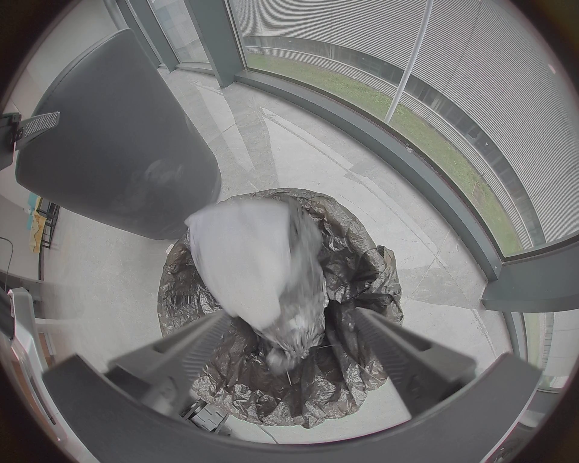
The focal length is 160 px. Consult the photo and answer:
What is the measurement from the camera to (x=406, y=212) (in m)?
0.366

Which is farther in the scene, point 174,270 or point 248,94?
point 248,94

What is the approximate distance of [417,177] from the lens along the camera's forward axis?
1.150ft

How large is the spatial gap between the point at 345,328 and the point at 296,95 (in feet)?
2.239

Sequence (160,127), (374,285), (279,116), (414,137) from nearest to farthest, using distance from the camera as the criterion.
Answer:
(374,285) < (160,127) < (414,137) < (279,116)

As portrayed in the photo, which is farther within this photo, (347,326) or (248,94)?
(248,94)

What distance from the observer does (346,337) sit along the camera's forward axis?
5.08 inches

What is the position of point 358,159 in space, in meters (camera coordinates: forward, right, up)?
(0.416, 0.204, 0.218)

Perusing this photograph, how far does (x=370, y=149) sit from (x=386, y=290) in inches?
18.31

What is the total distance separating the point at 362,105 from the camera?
39.1 centimetres

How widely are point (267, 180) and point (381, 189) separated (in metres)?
0.319

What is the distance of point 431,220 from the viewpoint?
13.86 inches

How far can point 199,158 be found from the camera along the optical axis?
0.991ft

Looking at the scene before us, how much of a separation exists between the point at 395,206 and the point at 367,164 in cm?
14.7

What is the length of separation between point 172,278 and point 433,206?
606 millimetres

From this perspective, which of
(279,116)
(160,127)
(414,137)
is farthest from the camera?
(279,116)

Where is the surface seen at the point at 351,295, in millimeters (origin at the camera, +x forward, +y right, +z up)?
(142, 61, -62)

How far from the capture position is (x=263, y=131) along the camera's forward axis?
473mm

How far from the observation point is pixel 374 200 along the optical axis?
381 millimetres

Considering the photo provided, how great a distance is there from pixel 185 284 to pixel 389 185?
50.2cm

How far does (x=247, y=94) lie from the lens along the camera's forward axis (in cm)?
55.3

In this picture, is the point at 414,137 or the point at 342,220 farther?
the point at 414,137

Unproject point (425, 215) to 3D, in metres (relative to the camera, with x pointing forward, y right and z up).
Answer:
(0.358, 0.386, 0.049)
